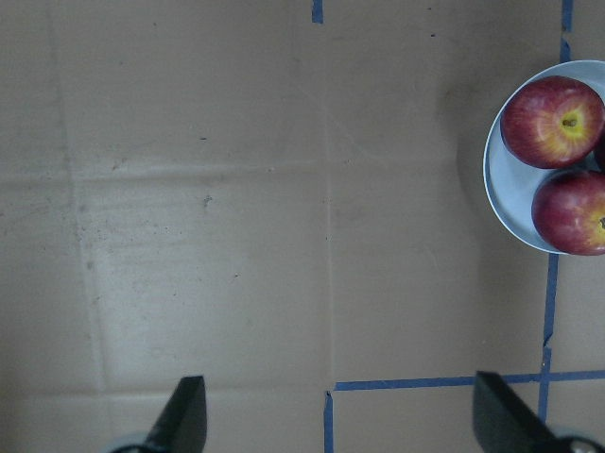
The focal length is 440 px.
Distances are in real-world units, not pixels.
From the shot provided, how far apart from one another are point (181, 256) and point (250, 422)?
201mm

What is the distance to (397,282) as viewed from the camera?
456 millimetres

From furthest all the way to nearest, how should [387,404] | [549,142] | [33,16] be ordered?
1. [387,404]
2. [33,16]
3. [549,142]

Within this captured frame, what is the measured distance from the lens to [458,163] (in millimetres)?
434

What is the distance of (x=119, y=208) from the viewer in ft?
1.44

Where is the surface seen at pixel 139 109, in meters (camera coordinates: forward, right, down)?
(0.421, -0.158, -0.114)

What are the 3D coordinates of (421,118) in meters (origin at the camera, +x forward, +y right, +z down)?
(0.426, 0.114, -0.106)

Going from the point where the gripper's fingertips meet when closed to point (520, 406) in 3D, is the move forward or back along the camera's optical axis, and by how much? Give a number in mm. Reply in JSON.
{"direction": "back", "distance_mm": 40}

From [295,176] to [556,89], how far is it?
0.781ft

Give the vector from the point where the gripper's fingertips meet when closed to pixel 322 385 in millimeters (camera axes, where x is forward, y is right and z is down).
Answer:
(315, 9, 114)

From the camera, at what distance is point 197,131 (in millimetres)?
426

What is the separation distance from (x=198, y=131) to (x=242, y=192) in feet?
0.23

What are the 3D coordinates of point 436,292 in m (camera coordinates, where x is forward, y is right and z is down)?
(0.458, 0.138, 0.067)

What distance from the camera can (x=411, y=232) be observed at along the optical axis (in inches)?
17.56

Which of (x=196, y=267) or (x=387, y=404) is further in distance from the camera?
(x=387, y=404)

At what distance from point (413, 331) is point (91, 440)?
14.74 inches

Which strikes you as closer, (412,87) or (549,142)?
(549,142)

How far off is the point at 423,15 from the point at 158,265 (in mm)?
355

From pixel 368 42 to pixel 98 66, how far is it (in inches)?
10.03

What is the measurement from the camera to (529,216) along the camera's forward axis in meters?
0.43

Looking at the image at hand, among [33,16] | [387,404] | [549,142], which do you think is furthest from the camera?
[387,404]

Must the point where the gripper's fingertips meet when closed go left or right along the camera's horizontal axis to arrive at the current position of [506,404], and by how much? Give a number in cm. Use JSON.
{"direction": "right", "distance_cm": 4.4}

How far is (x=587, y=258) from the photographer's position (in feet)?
1.48

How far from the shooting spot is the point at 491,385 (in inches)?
5.24

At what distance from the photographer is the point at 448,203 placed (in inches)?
17.36

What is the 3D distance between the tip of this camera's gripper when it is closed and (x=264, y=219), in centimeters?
29.4

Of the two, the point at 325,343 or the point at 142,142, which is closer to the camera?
the point at 142,142
